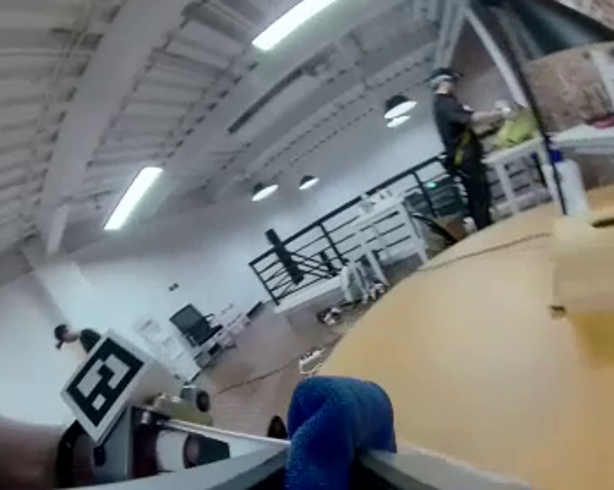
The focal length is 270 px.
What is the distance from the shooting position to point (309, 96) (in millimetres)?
4046

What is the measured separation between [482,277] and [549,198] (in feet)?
9.605

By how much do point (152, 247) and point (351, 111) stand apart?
4053 millimetres

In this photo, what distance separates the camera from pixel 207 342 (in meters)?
3.819

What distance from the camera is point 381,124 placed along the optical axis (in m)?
4.618

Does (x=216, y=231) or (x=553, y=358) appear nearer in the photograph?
(x=553, y=358)

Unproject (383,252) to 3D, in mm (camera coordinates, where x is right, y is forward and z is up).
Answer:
(916, 3159, -74)

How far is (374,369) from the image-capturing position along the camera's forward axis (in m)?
0.352

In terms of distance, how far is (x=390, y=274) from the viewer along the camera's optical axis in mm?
2837

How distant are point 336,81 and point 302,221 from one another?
2306 millimetres

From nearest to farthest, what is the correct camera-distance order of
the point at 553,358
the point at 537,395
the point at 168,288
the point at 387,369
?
the point at 537,395 < the point at 553,358 < the point at 387,369 < the point at 168,288

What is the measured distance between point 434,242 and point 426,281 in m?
2.375

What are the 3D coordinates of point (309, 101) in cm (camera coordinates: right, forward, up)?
(1.7, 414.4, 224.0)

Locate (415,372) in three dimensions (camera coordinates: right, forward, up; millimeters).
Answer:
(140, 295, -158)

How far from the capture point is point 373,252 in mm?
2923

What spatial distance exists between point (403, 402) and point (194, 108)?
11.976ft

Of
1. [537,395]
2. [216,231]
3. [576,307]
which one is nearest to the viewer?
[537,395]

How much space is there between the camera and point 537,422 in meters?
0.142

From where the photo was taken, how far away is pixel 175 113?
9.666 ft

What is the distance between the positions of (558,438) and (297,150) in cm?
531.5

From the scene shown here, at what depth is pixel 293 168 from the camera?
5.054 metres

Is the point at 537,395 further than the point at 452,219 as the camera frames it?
No

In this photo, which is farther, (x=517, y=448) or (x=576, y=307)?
(x=576, y=307)
